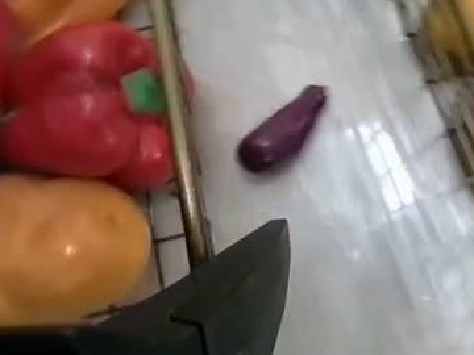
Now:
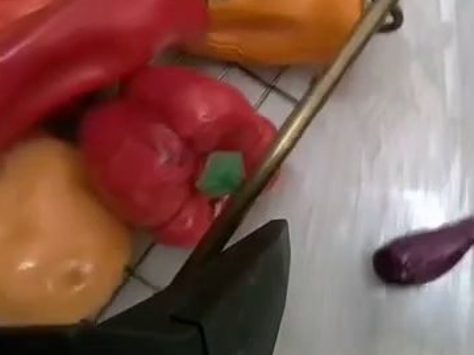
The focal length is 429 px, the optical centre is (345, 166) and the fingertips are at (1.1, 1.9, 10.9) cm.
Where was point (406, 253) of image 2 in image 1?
[264, 138]
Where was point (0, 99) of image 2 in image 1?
out of view
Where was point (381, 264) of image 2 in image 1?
[249, 159]
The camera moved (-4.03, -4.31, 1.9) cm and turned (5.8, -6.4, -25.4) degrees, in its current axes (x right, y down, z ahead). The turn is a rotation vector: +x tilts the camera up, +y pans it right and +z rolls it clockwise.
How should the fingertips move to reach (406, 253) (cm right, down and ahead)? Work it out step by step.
Match in image 1: (264, 138)
Lens distortion: small
With the camera's turn undone = (264, 138) rotated by (-5.8, 6.4, 25.4) degrees = (322, 159)
Parallax in y = 159 − 253 = -94 px
Pixels from centre = 159 − 166 = -7 px
Depth = (focal length × move down − pixels from centre × move ahead) / parallax = (429 × (-4.31) − (-7) × 1.9) / (-94) = (-1848.99 − (-13.3)) / (-94) = -1835.69 / (-94) = 19.5 cm
Right of the camera = (x − centre x) × depth / focal length = (406 − 345) × 19.5 / 429 = 2.8 cm
Down from the camera = (y − centre y) × depth / focal length = (253 − 166) × 19.5 / 429 = 4.0 cm
Offset = (right, down, depth) − fingertips = (2.8, 4.0, 19.5) − (1.1, 1.9, 10.9) = (1.7, 2.1, 8.6) cm
Would the fingertips close on that exact spot? no
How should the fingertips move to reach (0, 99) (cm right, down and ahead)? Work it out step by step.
Match in image 1: out of view, so can't triangulate
Estimated depth ≈ 14.9 cm
Right of the camera ≈ -12.2 cm
Down from the camera ≈ -2.4 cm
Offset = (right, down, depth) − fingertips = (-12.2, -2.4, 14.9) − (1.1, 1.9, 10.9) = (-13.3, -4.3, 4.0) cm
Would the fingertips close on that exact spot? no
